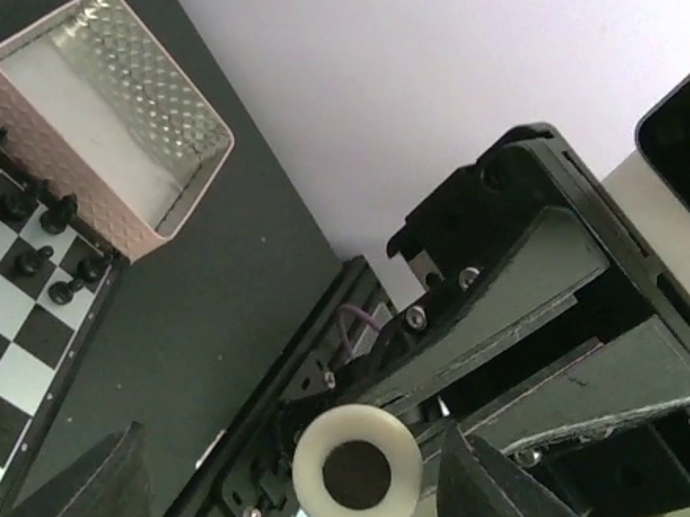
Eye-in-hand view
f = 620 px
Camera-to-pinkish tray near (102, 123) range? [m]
0.504
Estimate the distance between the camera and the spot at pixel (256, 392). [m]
0.531
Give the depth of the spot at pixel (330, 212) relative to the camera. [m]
0.771
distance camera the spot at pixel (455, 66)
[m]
0.663
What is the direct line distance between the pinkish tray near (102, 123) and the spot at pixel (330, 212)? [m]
0.331
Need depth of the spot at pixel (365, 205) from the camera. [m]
0.755
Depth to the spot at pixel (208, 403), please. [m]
0.478
